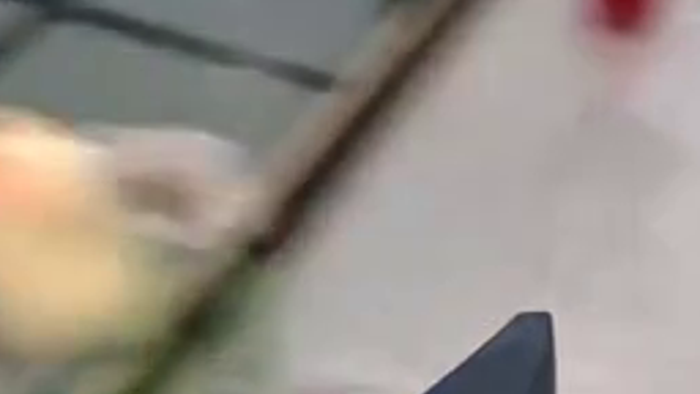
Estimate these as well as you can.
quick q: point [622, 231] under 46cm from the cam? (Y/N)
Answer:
N.
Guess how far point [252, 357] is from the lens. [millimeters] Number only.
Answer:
546
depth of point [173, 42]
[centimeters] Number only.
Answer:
217.6
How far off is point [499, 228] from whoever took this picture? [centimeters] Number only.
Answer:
58.9
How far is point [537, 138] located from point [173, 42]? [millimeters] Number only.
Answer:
1647
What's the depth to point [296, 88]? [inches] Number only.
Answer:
79.6
